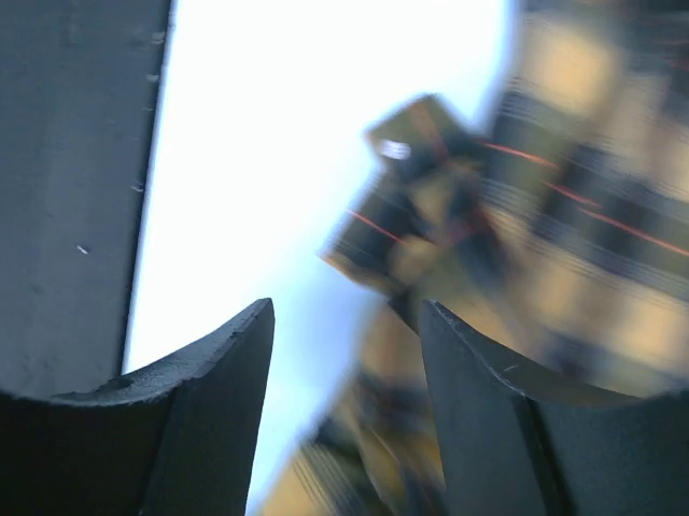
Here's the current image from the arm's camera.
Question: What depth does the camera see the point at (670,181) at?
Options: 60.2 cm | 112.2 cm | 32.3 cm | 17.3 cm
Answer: 32.3 cm

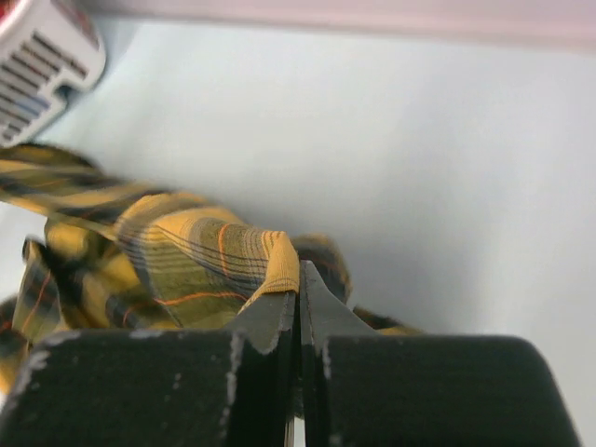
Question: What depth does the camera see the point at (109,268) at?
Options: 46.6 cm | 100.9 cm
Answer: 46.6 cm

